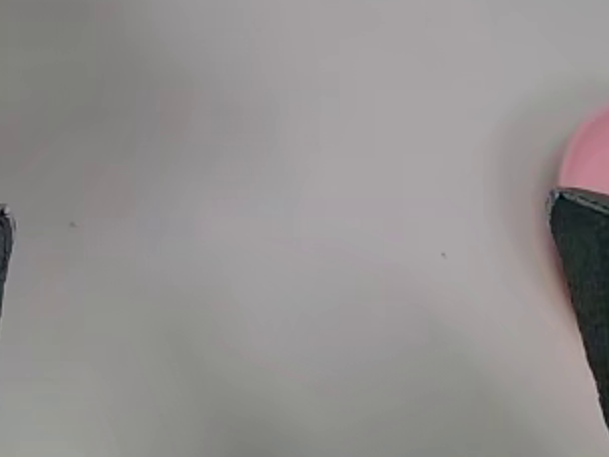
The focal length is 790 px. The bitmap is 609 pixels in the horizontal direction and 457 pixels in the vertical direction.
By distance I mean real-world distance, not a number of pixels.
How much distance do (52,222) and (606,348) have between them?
0.635 ft

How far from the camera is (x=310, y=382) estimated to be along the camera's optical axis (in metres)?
0.241

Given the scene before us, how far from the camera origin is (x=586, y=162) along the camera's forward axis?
0.329m

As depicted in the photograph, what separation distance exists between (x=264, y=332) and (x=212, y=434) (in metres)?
0.038

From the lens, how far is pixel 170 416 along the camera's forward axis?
0.220 m

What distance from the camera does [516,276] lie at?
295mm

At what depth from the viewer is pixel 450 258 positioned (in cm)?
29.1

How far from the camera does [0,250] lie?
0.310 ft

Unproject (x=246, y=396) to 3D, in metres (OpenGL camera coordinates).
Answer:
(-0.017, -0.048, -0.232)

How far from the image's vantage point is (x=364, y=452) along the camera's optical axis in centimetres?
23.2

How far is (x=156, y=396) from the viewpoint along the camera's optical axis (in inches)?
8.77

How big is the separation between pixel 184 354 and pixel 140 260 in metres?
0.036

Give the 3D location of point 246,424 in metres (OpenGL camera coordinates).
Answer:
(-0.017, -0.055, -0.226)

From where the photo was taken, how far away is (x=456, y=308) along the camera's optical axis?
10.89 inches

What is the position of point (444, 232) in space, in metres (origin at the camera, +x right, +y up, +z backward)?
(0.050, -0.001, -0.298)

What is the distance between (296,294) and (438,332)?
4.8 cm
